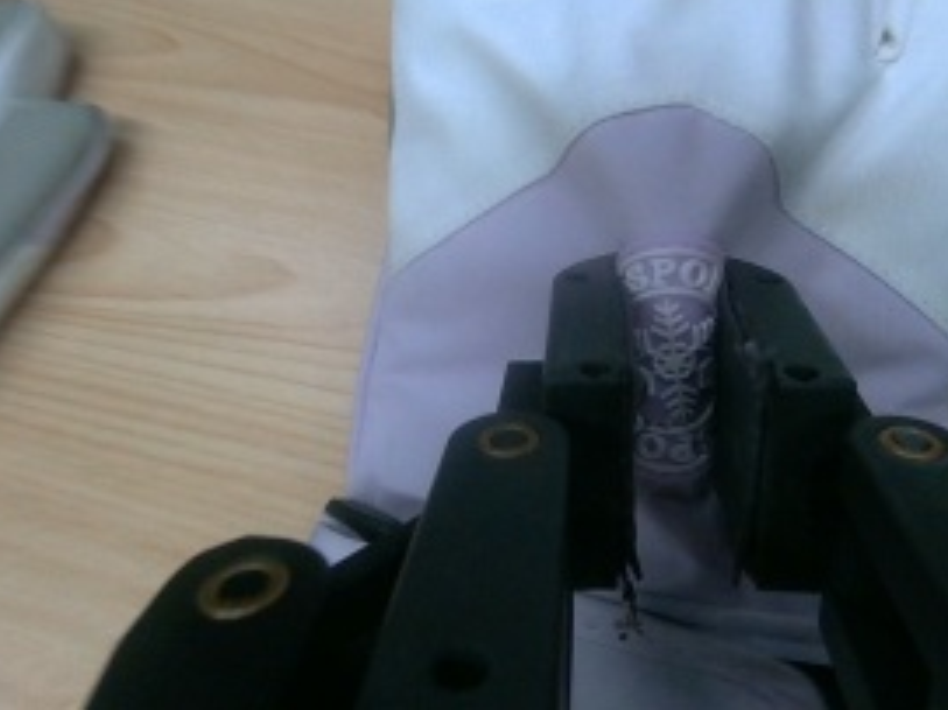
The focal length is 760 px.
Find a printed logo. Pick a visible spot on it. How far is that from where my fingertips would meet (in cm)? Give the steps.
Where the fingertips would meet: at (650, 334), depth ≈ 11.2 cm
Printed logo: at (673, 379), depth ≈ 9.3 cm
Ahead = object depth − fingertip depth = 9.3 − 11.2 = -1.9 cm
Right of the fingertips ≈ 0.1 cm
Down from the fingertips ≈ 0.4 cm
Straight-line distance = √(ahead² + right² + down²) = √((-1.9)² + 0.1² + 0.4²) = 1.9 cm
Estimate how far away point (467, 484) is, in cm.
6.4
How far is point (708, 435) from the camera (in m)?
0.091
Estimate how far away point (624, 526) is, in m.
0.073
